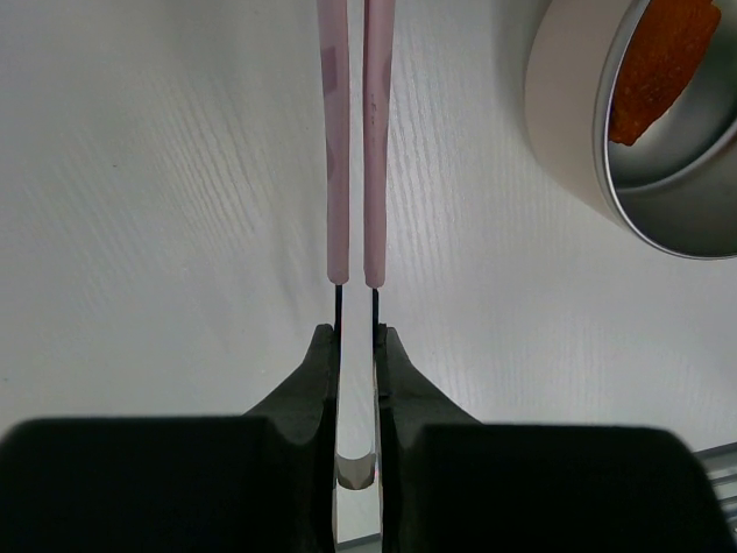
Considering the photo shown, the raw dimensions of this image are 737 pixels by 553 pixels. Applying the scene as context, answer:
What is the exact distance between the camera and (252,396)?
9.65 inches

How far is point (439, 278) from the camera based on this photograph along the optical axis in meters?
0.225

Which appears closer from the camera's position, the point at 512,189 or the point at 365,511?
the point at 512,189

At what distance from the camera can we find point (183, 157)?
0.184 meters

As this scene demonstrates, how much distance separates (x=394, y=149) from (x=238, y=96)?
0.215ft

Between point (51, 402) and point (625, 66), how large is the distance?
1.002ft

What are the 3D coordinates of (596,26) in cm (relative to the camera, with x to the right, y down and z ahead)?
(6.8, -7.5, 13.5)

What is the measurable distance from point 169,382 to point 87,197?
101mm

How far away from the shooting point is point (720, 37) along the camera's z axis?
181mm

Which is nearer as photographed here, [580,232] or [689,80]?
[689,80]

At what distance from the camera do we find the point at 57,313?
0.209 meters

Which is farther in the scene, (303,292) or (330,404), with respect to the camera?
(303,292)

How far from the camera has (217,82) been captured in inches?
6.79

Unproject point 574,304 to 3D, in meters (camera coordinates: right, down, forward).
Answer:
(0.111, 0.015, 0.242)

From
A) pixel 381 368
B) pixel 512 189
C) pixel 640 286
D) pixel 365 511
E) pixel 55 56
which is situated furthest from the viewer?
pixel 365 511

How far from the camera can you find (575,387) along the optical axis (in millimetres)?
271

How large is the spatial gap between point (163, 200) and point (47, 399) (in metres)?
0.130

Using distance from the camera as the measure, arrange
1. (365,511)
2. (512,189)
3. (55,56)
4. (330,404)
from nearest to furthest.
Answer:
(330,404) → (55,56) → (512,189) → (365,511)

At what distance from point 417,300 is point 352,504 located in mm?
159

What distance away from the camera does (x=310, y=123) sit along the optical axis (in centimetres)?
18.4

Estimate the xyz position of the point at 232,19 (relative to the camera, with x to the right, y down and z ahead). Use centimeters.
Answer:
(-4.9, -9.3, 16.4)

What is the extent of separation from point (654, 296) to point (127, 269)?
26.9 cm

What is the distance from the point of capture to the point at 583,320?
248 millimetres
